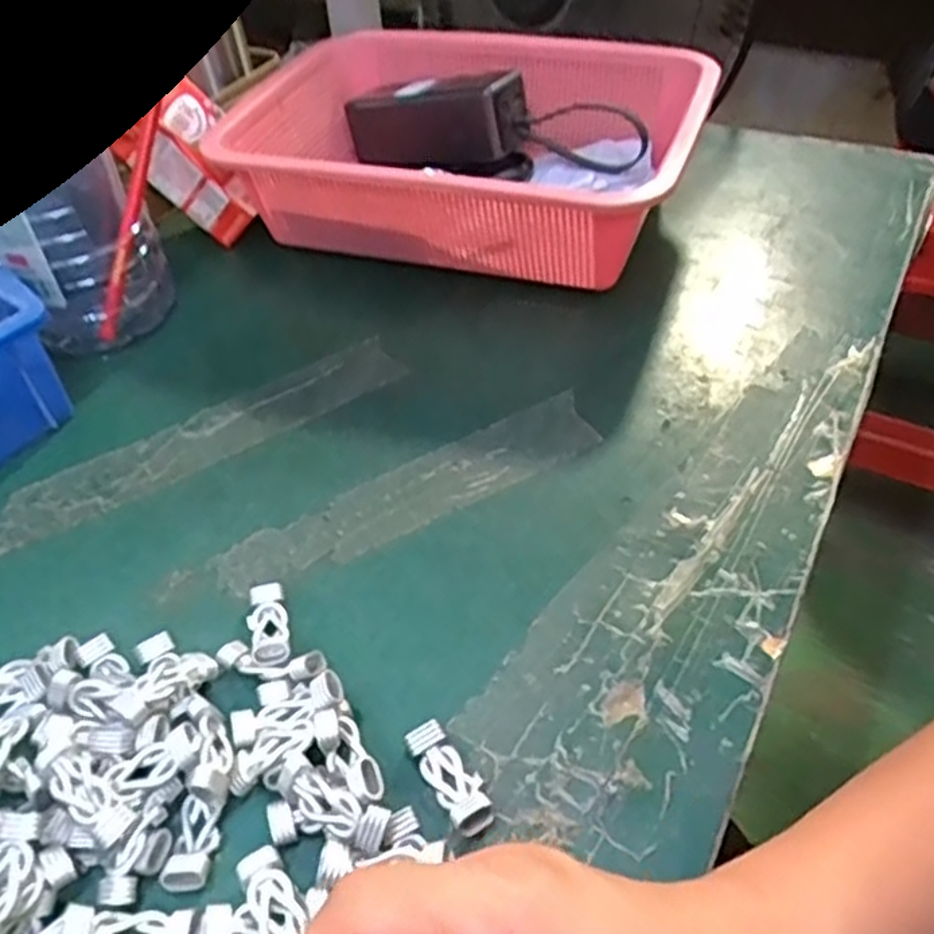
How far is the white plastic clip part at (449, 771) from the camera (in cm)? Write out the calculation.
Endpoints: (420, 724), (483, 831)
Real size ≈ 4.5 cm
Size in pixels = √((483 − 420)² + (831 − 724)²) = 124 px
Focal length ≈ 840 px
Depth = focal length × real size ÷ size in pixels = 840 × 4.5 ÷ 124 = 30.5 cm
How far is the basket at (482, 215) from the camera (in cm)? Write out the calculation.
Endpoints: (228, 113), (681, 176)
Real size ≈ 31.6 cm
Size in pixels = √((681 − 228)² + (176 − 113)²) = 457 px
Depth = focal length × real size ÷ size in pixels = 840 × 31.6 ÷ 457 = 58.1 cm
